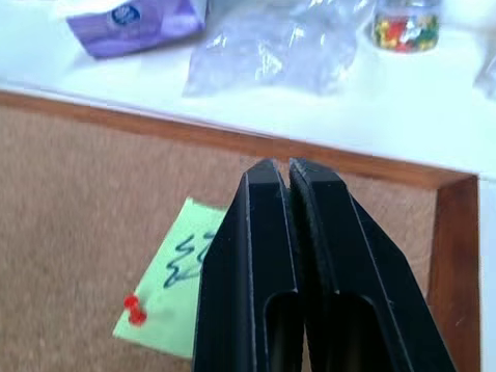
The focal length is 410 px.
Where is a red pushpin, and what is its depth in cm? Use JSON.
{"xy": [132, 303], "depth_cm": 17.0}
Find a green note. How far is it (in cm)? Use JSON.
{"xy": [167, 291], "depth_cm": 17.5}
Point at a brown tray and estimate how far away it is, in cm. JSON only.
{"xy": [43, 212], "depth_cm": 22.1}
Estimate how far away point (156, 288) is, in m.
0.177
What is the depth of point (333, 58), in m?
0.339
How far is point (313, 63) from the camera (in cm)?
33.1
